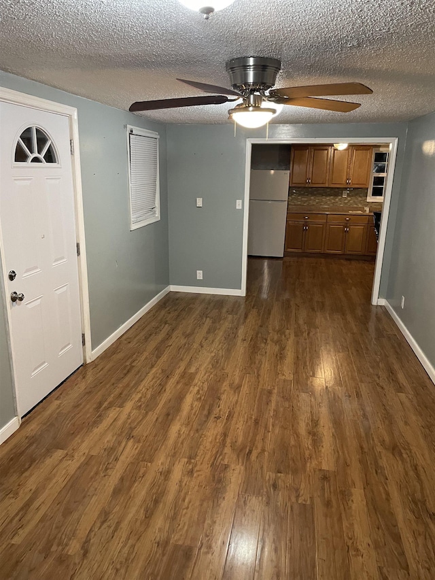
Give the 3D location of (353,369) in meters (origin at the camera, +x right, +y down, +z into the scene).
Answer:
(1.21, 0.71, 3.76)

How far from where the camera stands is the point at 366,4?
1407 millimetres

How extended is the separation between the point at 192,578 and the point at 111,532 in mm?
471

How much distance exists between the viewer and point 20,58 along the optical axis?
85.7 inches

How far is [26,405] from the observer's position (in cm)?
295

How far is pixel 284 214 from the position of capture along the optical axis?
7.94 meters

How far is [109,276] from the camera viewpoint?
4.03 meters

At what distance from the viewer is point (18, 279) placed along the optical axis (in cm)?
275

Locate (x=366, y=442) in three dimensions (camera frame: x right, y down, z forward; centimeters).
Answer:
(96, 99, 274)

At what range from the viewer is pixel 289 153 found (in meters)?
8.00

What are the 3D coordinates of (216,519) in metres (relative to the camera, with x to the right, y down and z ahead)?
(-0.01, 1.15, 2.14)

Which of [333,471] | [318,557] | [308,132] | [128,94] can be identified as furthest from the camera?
[308,132]

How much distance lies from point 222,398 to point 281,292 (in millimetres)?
2957

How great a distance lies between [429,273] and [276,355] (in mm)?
1545

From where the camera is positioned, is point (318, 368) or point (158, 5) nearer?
point (158, 5)

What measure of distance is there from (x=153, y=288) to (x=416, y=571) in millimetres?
4087

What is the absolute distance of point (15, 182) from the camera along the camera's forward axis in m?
2.65

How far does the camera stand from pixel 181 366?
3.77 m

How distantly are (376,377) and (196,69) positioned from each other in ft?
9.04

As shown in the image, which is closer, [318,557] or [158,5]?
[158,5]

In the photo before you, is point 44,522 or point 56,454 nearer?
point 44,522

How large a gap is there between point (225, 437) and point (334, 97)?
2.60 metres

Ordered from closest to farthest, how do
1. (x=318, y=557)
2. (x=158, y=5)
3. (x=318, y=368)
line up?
(x=158, y=5) → (x=318, y=557) → (x=318, y=368)
